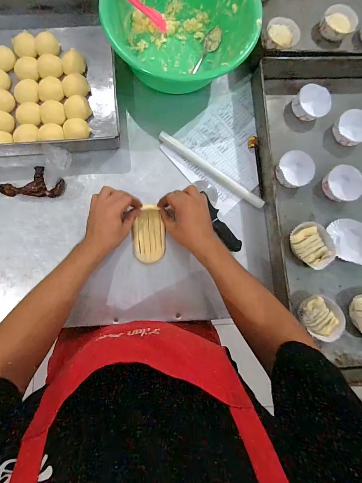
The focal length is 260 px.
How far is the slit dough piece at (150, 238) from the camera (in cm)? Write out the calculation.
Endpoints: (148, 204), (148, 264)
Actual span ≈ 12.5 cm
Span in pixels = 264 − 204 = 60 px
Depth = focal length × actual span / span in pixels = 260 × 12.5 / 60 = 54.2 cm
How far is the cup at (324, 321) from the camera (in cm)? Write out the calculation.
Endpoints: (307, 297), (338, 338)
Actual span ≈ 10.3 cm
Span in pixels = √((338 − 307)² + (338 − 297)²) = 51 px
Depth = focal length × actual span / span in pixels = 260 × 10.3 / 51 = 52.5 cm
